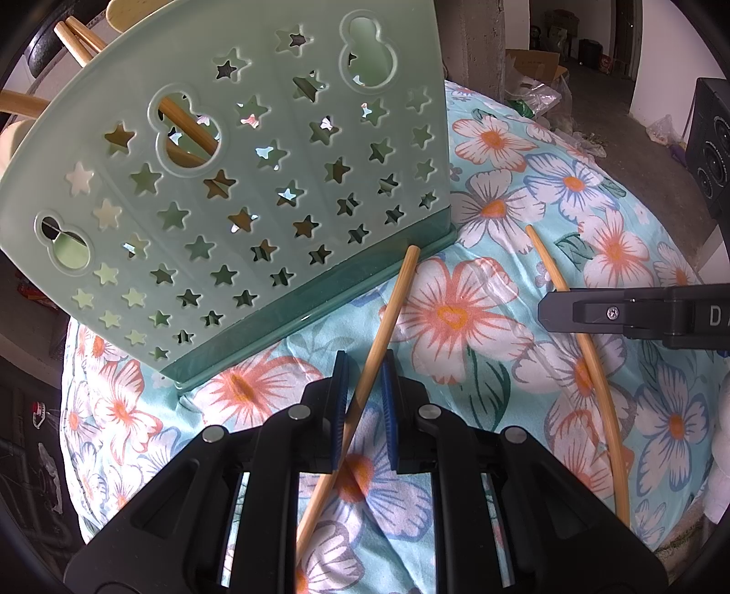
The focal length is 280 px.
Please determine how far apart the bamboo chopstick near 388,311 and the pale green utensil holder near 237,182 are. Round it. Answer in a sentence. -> The 3D distance between the bamboo chopstick near 388,311 and the pale green utensil holder near 237,182 comes to 8 cm.
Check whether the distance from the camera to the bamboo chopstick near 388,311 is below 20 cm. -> yes
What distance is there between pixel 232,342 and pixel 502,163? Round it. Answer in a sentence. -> The straight-line distance between pixel 232,342 and pixel 502,163 is 20 cm.
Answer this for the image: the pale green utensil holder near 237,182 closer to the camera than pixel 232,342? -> yes
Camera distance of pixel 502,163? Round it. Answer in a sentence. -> By my estimate, pixel 502,163 is 16 cm from the camera.
